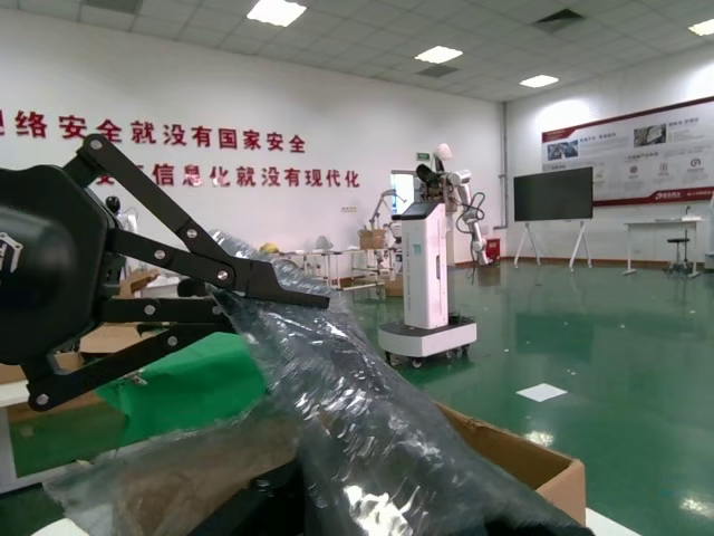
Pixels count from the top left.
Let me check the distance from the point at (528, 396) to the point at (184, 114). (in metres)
4.677 metres
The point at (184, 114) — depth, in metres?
5.051 metres
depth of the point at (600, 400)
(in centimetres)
247.1 centimetres
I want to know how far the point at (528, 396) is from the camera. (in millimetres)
2579 millimetres
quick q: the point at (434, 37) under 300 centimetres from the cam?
no
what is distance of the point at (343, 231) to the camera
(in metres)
6.213 metres
